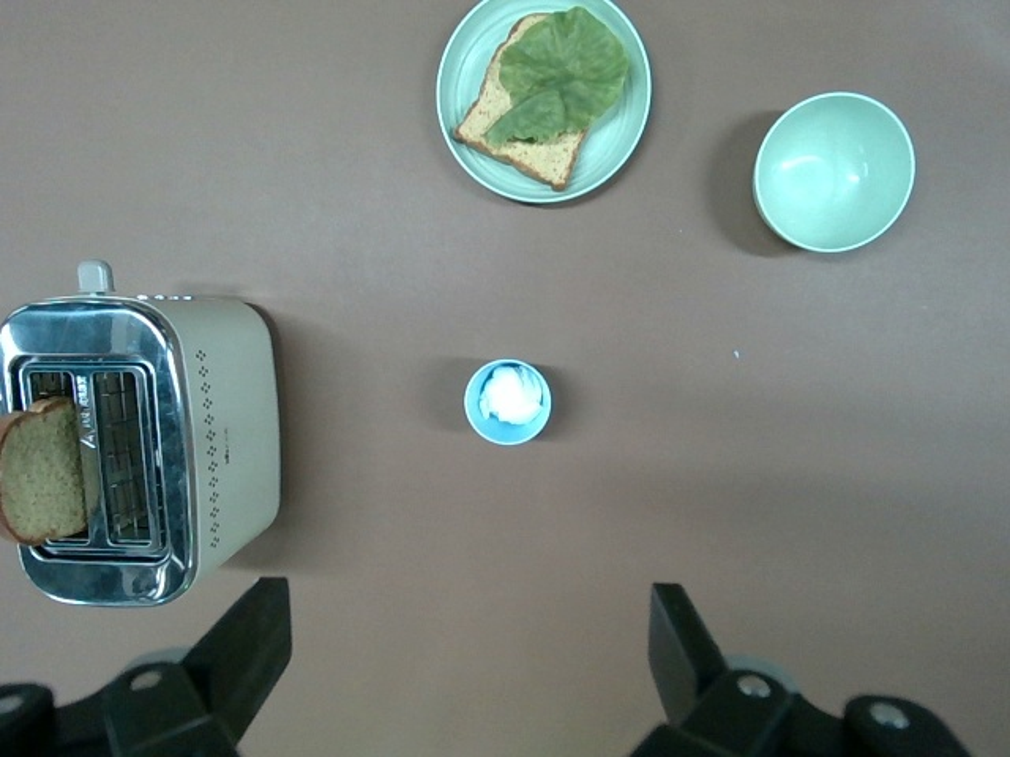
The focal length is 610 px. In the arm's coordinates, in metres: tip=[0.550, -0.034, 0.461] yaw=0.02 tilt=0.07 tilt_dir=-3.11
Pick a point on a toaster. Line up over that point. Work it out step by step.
Toaster: at (169, 379)
Spot straight below the gripper: (531, 410)
Error right in the image ≈ -0.271 m
Error up in the image ≈ 0.044 m
Image right, in the arm's axes = (cos(yaw), sin(yaw)) = (cos(0.02), sin(0.02)) = (1.000, 0.020)
Image up, in the arm's axes = (-sin(yaw), cos(yaw)) = (-0.020, 1.000)
Move = error right · image right + error up · image up = -0.271 · (1.000, 0.020) + 0.044 · (-0.020, 1.000) = (-0.272, 0.039) m
Target = tip + move = (0.550, -0.034) + (-0.272, 0.039) = (0.278, 0.005) m
Length of the move = √((-0.272)² + 0.039²) = 0.275 m
Already lined up (within 0.02 m)? 0.275 ≥ 0.02, so no
